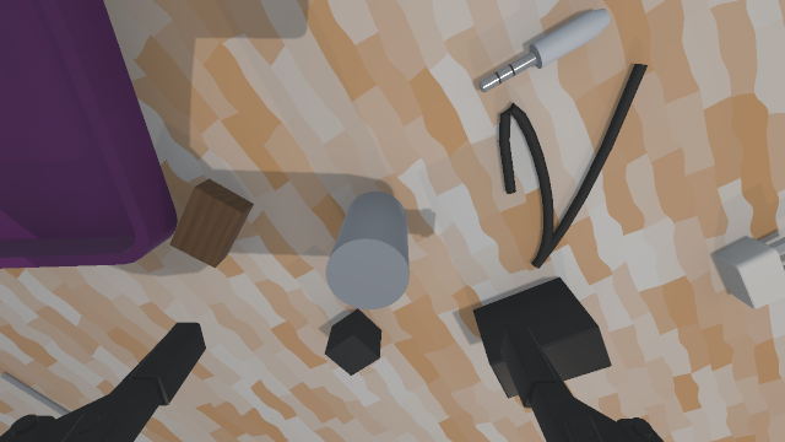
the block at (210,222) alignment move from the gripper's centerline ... 9 cm left, 1 cm up
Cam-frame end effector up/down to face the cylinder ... up
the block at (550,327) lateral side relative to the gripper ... right
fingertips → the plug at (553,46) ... 16 cm
